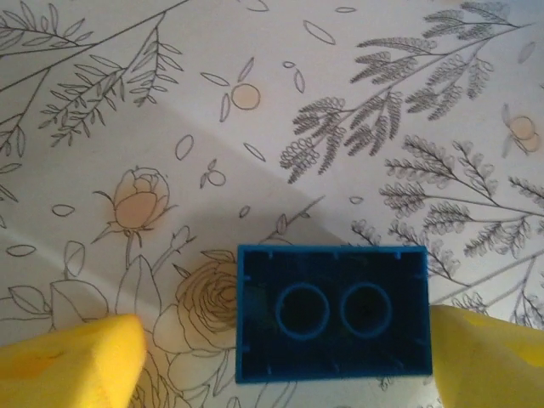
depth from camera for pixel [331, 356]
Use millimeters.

85

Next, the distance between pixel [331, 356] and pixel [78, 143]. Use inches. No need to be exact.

4

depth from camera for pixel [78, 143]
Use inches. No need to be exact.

4

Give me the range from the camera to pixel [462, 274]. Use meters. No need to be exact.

0.11

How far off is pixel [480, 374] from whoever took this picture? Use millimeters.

67

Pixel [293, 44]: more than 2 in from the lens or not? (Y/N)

Y

